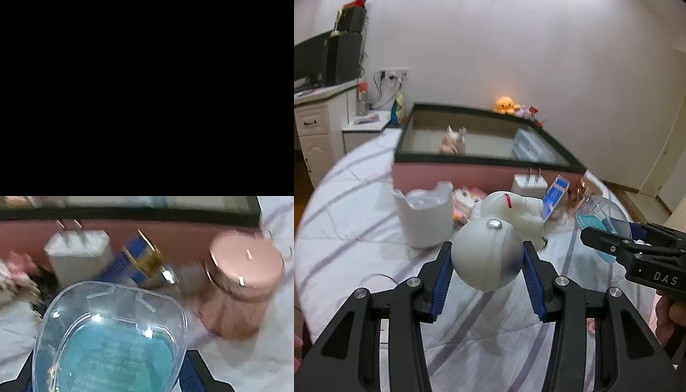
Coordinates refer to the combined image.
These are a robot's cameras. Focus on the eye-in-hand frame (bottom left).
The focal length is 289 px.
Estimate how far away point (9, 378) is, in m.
0.170
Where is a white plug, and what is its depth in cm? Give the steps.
Position in the image: (79, 254)
Edge pixels: (50, 263), (110, 245)
Span in the image = sqrt((110 - 50)**2 + (263 - 245)**2) = 63 px
Actual span ~ 4.2 cm
Distance from the camera = focal length * actual span / span in the image = 289 * 4.2 / 63 = 19.3 cm
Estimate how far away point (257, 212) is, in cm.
16.4
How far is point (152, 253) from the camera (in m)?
0.162
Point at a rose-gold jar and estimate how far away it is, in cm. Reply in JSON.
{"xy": [240, 287], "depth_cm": 14.1}
